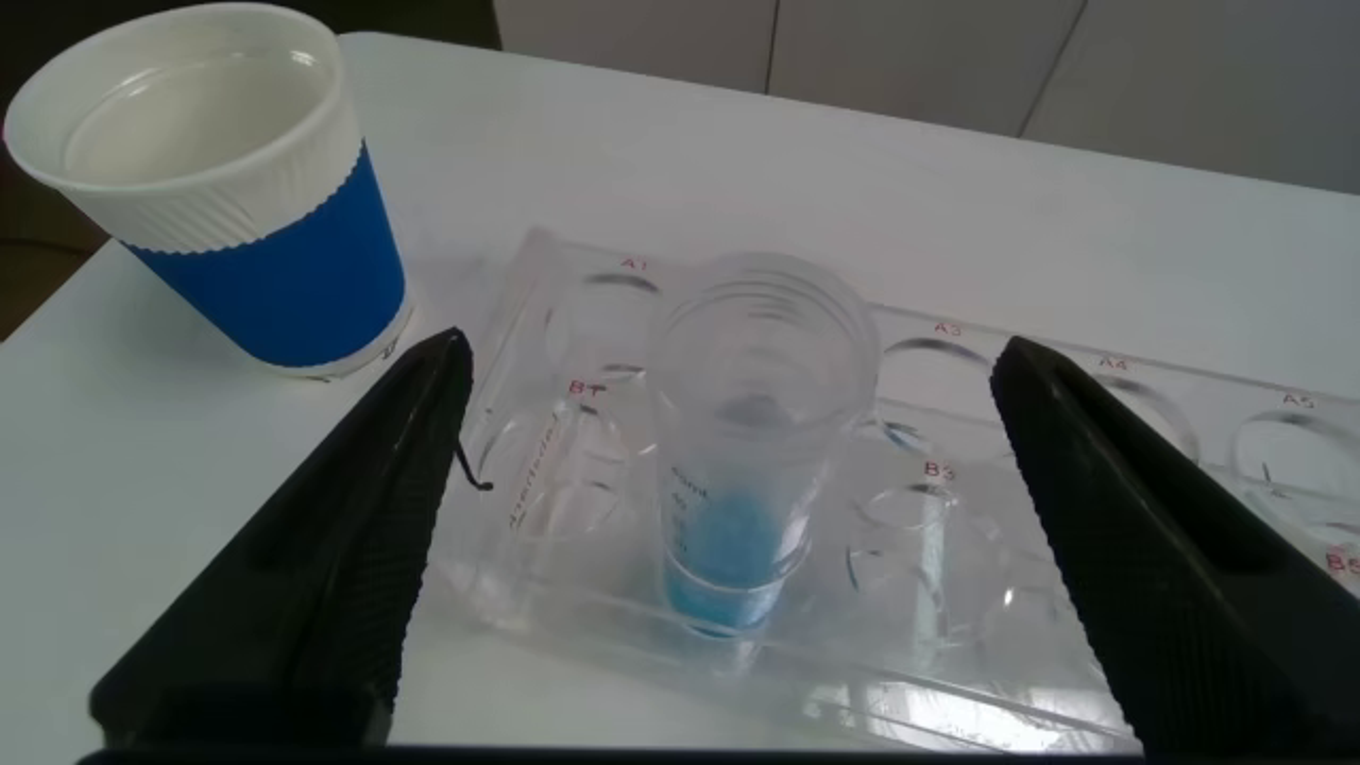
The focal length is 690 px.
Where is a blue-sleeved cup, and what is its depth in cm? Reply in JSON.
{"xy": [234, 181], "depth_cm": 15.4}
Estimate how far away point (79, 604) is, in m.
0.188
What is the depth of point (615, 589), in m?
0.188
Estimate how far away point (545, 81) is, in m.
0.317
